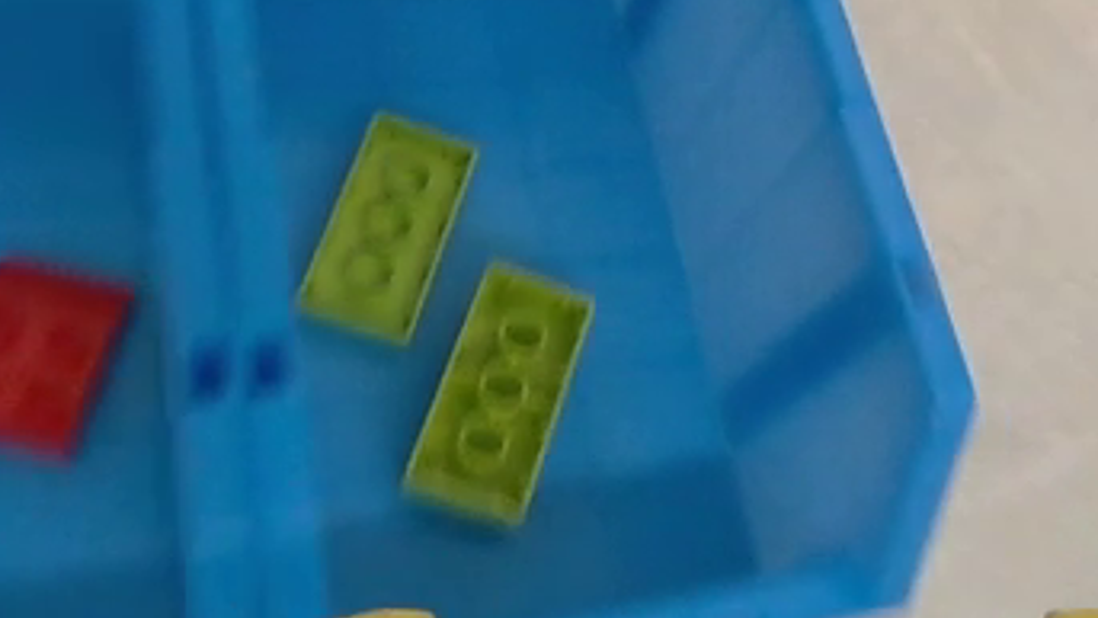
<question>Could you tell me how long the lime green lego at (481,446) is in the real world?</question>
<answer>6.7 cm</answer>
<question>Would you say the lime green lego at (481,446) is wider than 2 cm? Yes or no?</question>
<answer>yes</answer>
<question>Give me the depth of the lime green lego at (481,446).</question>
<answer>33.2 cm</answer>
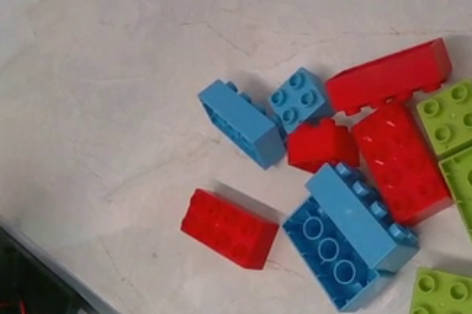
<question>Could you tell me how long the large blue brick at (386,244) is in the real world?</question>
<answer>6.7 cm</answer>
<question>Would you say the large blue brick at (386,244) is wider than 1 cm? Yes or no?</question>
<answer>yes</answer>
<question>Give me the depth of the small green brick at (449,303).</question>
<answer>27.8 cm</answer>
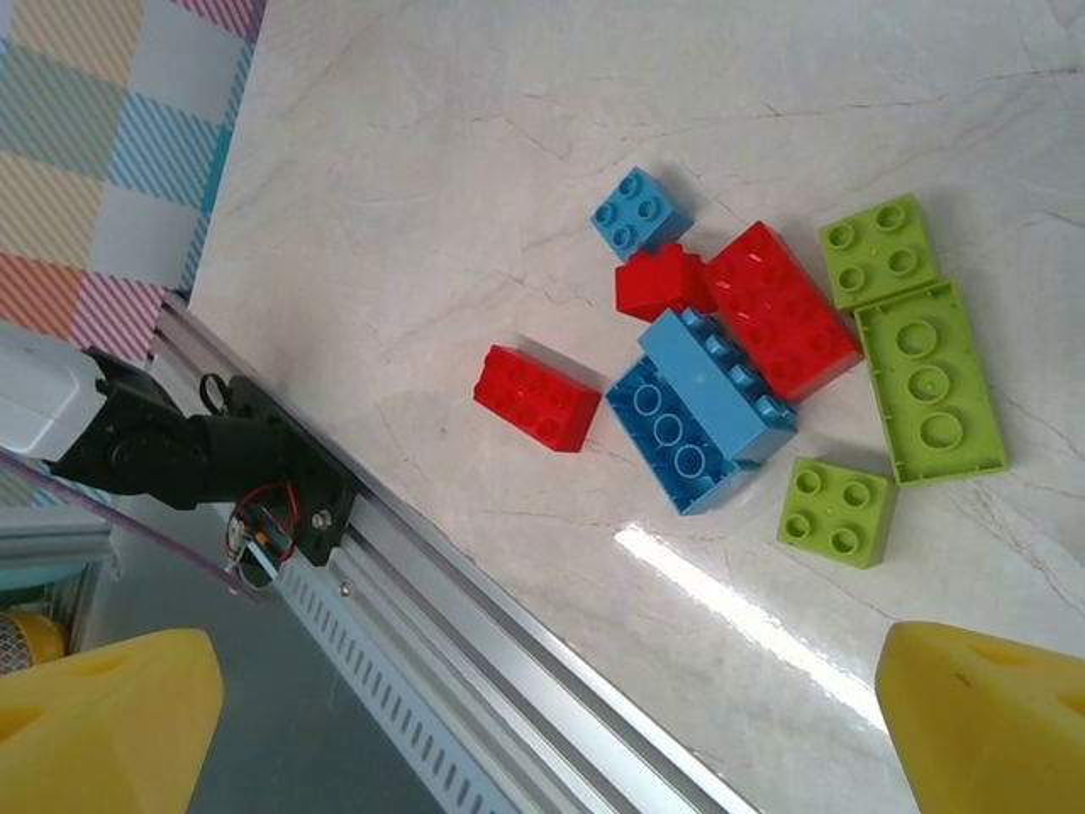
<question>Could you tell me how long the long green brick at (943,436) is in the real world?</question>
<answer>6.4 cm</answer>
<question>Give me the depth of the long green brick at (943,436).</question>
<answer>21.7 cm</answer>
